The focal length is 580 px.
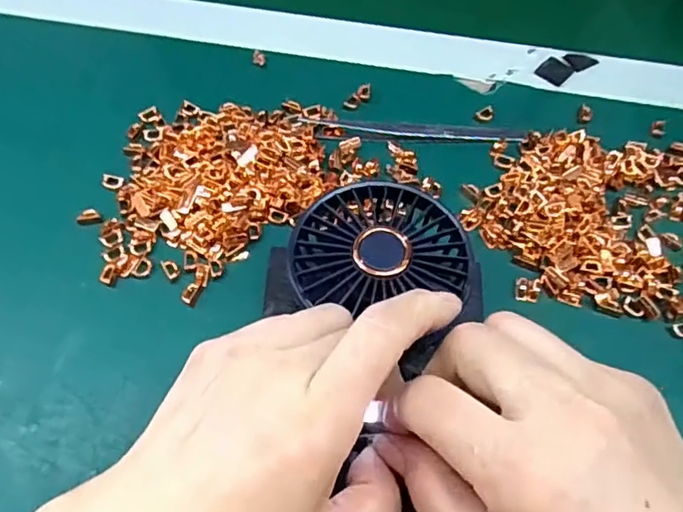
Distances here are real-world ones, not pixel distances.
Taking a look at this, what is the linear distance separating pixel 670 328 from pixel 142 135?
12.97 inches

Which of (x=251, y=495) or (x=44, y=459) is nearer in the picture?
(x=251, y=495)

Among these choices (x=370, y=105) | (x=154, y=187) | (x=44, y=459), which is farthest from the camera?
(x=370, y=105)

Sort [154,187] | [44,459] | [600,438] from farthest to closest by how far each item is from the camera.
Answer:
[154,187] → [44,459] → [600,438]

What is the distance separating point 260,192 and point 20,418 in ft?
0.552

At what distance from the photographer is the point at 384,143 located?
14.48 inches

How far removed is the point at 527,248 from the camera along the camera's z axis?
0.332 metres

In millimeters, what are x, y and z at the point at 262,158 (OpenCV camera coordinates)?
(-47, -58, 345)

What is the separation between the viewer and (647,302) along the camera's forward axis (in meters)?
0.318

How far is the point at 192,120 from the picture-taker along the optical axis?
36.9 cm

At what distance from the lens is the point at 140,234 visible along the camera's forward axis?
1.073 ft

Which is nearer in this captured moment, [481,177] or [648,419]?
[648,419]

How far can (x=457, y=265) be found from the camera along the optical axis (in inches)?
10.84

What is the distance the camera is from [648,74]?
40.5 centimetres

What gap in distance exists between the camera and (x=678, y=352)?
31.1 centimetres

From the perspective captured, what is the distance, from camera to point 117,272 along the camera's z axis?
31.7cm

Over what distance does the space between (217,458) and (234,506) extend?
1.5cm

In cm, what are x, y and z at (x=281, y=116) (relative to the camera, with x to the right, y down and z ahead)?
(-3.9, -9.1, 37.5)

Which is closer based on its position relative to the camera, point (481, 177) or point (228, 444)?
point (228, 444)

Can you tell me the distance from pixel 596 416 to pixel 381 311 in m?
0.071

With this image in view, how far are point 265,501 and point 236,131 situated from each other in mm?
242

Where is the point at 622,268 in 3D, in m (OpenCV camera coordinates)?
(0.159, 0.007, 0.326)
